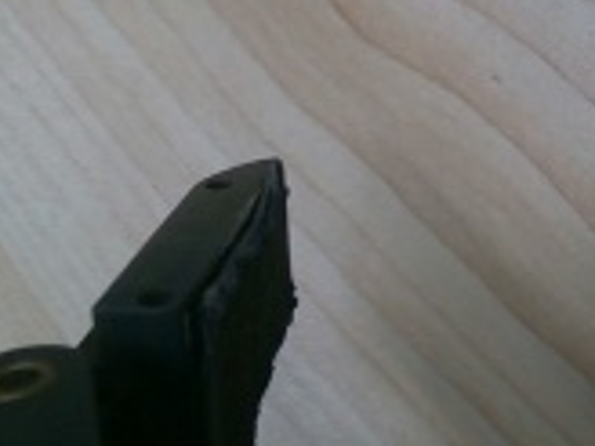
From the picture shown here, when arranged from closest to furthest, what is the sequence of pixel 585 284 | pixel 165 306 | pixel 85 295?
pixel 165 306 → pixel 585 284 → pixel 85 295

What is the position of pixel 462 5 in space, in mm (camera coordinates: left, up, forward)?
(-27, 36, 126)

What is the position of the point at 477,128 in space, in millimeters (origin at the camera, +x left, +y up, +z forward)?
(-29, 15, 124)

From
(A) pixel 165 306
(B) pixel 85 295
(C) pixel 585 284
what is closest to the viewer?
(A) pixel 165 306

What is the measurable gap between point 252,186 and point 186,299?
0.03 m

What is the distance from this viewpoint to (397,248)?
12.7 cm

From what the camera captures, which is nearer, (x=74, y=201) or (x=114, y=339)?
(x=114, y=339)

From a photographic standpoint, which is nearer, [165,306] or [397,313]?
[165,306]

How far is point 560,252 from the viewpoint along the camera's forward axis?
0.12 meters

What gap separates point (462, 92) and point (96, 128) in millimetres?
62

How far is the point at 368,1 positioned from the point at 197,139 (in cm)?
3.7

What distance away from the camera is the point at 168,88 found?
0.452ft

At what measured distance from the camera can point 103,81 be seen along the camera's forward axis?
0.462 feet

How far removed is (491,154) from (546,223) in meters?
0.01

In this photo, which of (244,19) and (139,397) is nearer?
(139,397)

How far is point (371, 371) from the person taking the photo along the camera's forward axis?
0.13 metres

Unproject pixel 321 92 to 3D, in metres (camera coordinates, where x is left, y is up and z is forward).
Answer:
(-0.004, 0.022, 0.131)

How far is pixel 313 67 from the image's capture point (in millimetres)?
132

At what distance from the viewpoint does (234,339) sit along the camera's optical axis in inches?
3.06

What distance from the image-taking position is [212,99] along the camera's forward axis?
136mm

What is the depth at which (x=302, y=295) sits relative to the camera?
0.13m

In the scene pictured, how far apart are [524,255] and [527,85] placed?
0.03 metres
